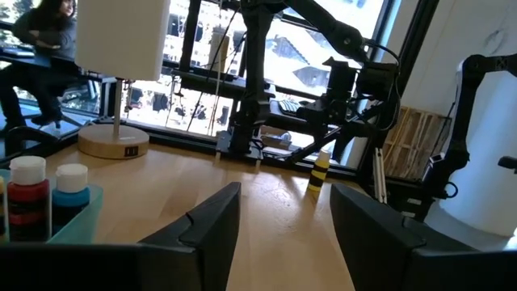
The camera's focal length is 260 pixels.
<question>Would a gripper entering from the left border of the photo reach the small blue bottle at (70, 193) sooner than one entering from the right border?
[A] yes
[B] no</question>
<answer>A</answer>
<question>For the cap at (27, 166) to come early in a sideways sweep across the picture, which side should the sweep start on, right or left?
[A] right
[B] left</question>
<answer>B</answer>
